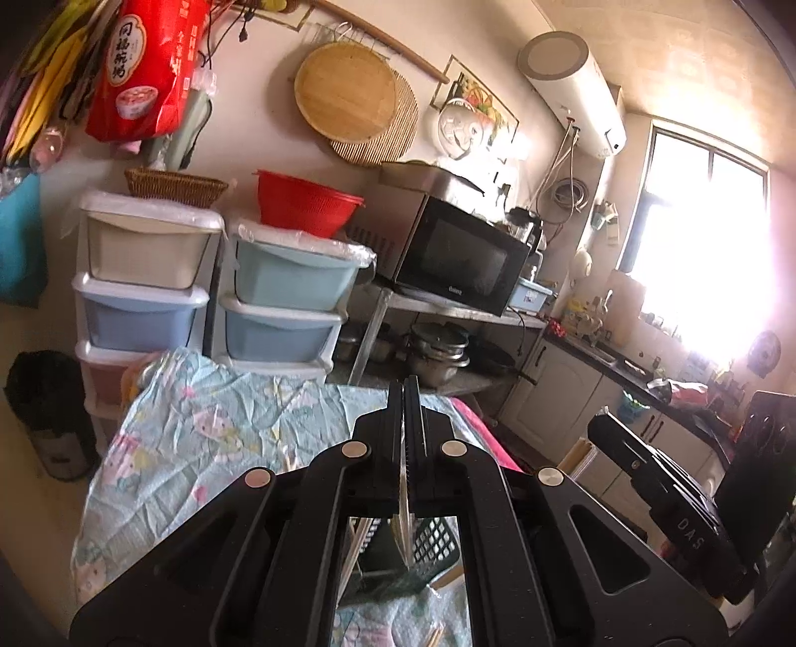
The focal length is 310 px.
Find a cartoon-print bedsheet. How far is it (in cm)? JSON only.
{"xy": [200, 423], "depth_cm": 40.9}
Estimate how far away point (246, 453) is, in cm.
40.4
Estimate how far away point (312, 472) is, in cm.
6.7
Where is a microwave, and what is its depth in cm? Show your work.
Position in the image: (429, 246)
Endpoints: (416, 289), (453, 205)
Size in the image = sqrt((453 - 416)^2 + (289 - 205)^2) = 92 px
Real size: about 25.4 cm
Distance from the camera = focal length * real size / size in the image = 310 * 25.4 / 92 = 85.6 cm
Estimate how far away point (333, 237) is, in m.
0.776
